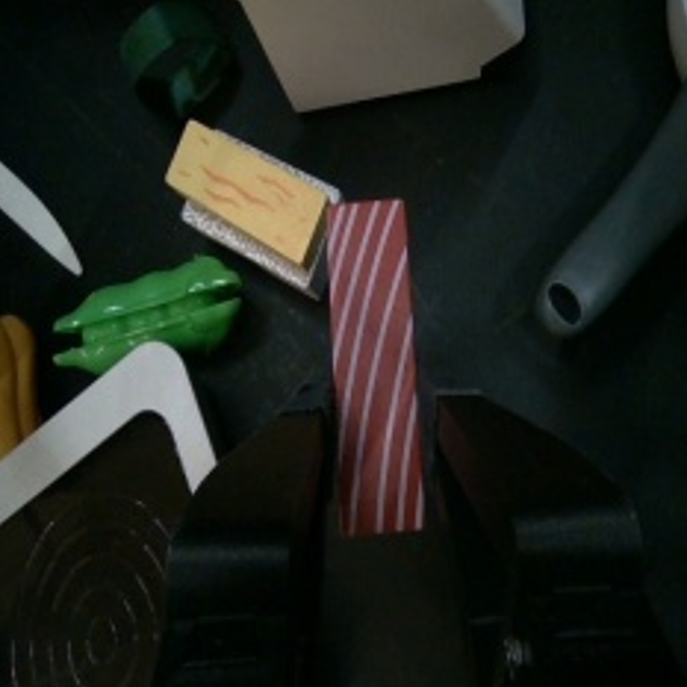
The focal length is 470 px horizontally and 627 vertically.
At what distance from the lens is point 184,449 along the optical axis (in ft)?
0.640

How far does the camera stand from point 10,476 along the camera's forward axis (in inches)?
8.43

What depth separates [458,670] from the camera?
0.606 feet

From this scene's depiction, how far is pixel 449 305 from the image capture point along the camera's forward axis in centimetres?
19.8

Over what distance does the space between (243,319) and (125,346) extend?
0.177 feet

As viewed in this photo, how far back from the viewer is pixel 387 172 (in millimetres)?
212

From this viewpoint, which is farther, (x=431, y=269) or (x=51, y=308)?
(x=51, y=308)

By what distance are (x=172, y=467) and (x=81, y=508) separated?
0.153 feet

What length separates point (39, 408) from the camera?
24.3 centimetres

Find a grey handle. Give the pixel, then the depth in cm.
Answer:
(605, 237), 16.1 cm

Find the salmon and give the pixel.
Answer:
(367,372)

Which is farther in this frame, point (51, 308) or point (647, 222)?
point (51, 308)

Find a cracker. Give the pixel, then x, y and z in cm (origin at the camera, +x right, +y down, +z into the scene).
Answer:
[249, 196], at (-4.0, -4.7, 19.4)

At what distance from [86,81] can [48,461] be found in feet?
0.527

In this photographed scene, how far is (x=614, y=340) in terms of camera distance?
0.592 ft

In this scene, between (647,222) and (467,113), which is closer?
(647,222)

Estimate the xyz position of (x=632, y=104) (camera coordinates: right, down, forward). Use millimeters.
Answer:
(122, -75, 189)

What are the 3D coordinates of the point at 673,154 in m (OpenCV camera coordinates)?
(0.119, -0.051, 0.161)

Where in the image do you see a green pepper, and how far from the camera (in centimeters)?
[151, 314], 21.2 centimeters

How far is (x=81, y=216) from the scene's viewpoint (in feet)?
0.825
